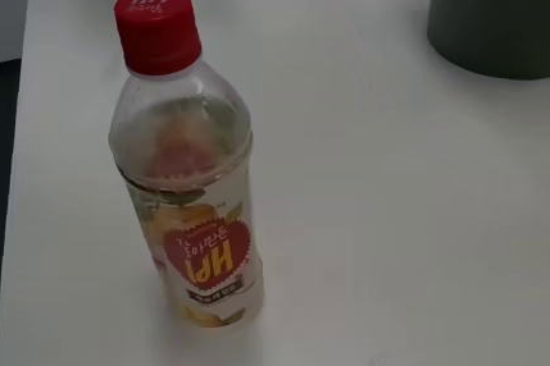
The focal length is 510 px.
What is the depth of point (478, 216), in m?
0.377
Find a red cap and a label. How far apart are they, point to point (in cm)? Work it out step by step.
Red cap: at (158, 30), depth ≈ 18.2 cm
Label: at (208, 259), depth ≈ 26.9 cm
Offset in the image plane ≈ 8.4 cm
Depth offset = 26.9 − 18.2 = 8.7 cm
Distance = √(offset in the image plane² + depth offset²) = √(8.4² + 8.7²) = 12.1 cm
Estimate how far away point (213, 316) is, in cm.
31.6
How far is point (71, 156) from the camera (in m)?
0.444
